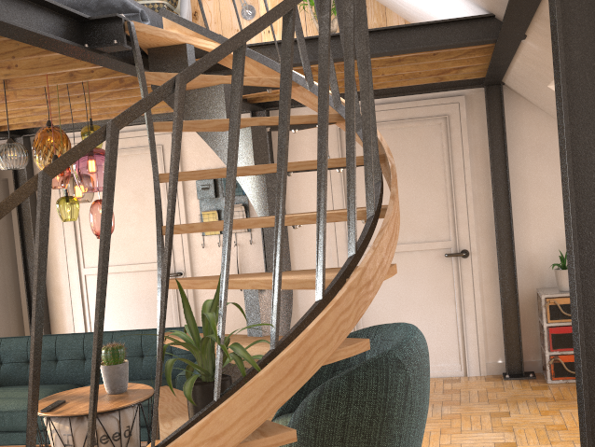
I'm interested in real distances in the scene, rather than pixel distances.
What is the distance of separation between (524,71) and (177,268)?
135 inches

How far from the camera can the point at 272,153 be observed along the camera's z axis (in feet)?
23.0

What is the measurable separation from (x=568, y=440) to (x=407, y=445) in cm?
175

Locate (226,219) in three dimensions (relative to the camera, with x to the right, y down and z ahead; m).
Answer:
(-0.23, -0.01, 2.68)

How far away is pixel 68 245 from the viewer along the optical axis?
7421 mm

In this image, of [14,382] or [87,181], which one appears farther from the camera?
[14,382]

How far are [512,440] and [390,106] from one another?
2.92 metres

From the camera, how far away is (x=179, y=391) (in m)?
3.42

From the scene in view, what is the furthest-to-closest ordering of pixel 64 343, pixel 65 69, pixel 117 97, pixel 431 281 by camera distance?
pixel 431 281, pixel 64 343, pixel 117 97, pixel 65 69

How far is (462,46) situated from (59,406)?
295 centimetres

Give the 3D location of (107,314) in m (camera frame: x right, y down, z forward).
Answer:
(-1.70, 0.81, 7.41)

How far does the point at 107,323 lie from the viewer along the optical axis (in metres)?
7.42

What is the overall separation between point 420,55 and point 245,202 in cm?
248

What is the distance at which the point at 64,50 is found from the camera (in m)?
3.54

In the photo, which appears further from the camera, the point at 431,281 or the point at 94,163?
the point at 431,281

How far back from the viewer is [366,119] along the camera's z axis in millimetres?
3277

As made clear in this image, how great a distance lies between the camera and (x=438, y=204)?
22.3 ft

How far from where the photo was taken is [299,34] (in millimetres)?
4243

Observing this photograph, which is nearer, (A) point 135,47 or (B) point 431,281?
(A) point 135,47

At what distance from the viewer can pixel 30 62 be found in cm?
425

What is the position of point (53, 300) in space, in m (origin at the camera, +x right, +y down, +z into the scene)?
(-2.22, 0.71, 7.51)

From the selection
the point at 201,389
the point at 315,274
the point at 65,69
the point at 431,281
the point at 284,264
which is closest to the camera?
the point at 201,389

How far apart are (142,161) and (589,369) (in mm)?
5684
